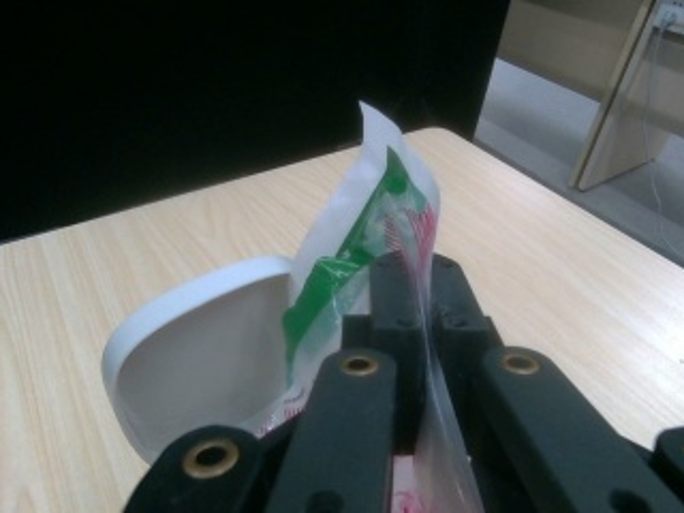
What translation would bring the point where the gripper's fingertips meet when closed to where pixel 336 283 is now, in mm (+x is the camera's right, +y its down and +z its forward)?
(-16, 1, 22)

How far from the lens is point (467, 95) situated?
1301 millimetres

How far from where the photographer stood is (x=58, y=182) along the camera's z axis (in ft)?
2.273

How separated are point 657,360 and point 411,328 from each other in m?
0.356

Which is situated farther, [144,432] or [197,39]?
[197,39]

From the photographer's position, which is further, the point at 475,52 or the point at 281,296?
the point at 475,52

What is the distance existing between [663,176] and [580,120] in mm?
481

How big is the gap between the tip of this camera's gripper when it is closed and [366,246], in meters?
0.022

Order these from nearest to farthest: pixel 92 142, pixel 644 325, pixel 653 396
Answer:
pixel 653 396
pixel 644 325
pixel 92 142

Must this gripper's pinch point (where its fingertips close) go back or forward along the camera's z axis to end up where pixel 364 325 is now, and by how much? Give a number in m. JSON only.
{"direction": "back", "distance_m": 0.025}

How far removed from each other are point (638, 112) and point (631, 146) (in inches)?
11.64

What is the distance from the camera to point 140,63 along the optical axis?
0.666 meters

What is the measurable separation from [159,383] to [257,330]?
0.033m

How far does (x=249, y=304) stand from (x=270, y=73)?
73.5 centimetres

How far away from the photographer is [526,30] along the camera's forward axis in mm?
1652

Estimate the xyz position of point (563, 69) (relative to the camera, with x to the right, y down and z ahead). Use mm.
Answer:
(784, -662, 1596)

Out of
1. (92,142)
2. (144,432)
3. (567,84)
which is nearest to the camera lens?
(144,432)

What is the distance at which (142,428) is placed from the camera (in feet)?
0.485

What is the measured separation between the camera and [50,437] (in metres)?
0.287

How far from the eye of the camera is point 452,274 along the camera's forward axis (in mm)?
104

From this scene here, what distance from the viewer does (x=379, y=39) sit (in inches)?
36.89

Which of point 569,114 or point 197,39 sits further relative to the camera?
point 569,114

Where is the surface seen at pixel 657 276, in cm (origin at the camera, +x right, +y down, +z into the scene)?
(29.4, 1.9, 41.6)

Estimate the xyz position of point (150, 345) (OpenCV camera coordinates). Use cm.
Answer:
(-5.3, 2.5, 13.2)

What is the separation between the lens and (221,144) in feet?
2.647

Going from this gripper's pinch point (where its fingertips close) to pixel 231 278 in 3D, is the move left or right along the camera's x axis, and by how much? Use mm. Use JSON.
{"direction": "left", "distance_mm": 47}

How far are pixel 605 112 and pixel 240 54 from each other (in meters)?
1.317
